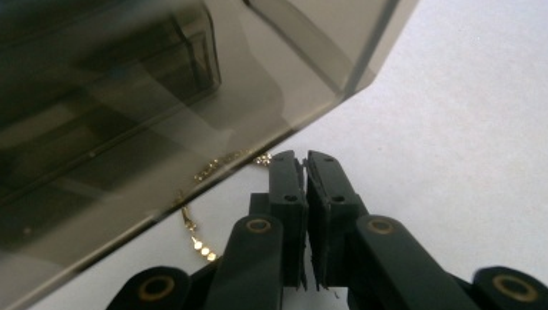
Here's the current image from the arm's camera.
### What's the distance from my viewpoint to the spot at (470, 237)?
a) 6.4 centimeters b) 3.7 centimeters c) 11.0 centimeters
c

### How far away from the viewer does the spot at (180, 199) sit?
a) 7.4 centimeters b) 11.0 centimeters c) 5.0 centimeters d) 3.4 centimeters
b

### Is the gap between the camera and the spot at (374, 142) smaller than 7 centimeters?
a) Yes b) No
b

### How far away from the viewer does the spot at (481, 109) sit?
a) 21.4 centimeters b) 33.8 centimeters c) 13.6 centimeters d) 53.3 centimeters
c

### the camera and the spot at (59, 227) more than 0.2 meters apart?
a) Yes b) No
b

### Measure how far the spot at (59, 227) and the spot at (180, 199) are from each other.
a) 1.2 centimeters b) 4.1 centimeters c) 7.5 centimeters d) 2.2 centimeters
b

